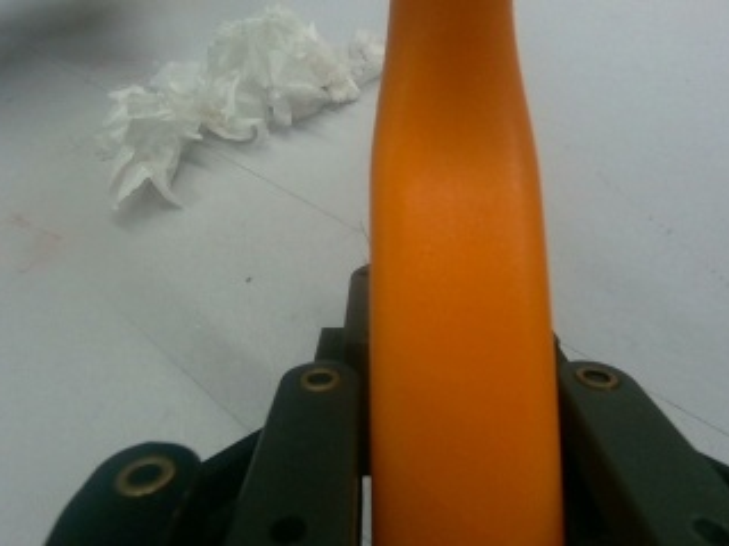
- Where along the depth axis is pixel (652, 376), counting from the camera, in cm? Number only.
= 16.3
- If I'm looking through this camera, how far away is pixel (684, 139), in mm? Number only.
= 224
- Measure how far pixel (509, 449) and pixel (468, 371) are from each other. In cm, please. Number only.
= 1.1
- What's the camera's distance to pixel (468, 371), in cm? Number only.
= 6.5
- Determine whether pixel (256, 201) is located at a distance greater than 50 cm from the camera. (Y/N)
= N
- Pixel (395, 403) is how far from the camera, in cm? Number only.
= 6.7
